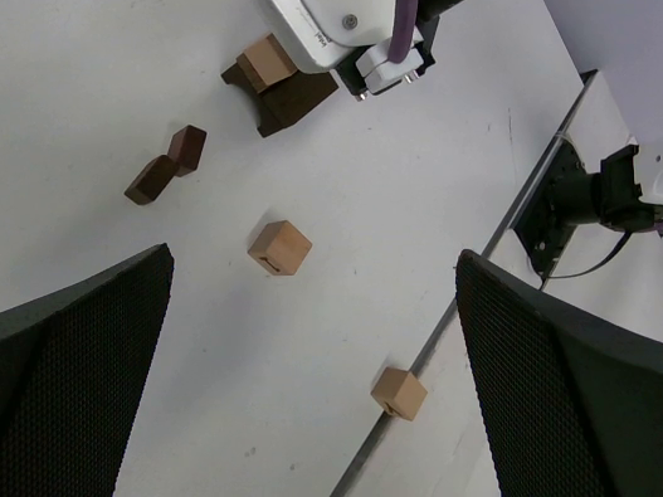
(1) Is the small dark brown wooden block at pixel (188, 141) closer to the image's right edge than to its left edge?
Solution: no
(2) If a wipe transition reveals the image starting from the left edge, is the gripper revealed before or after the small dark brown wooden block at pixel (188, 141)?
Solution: after
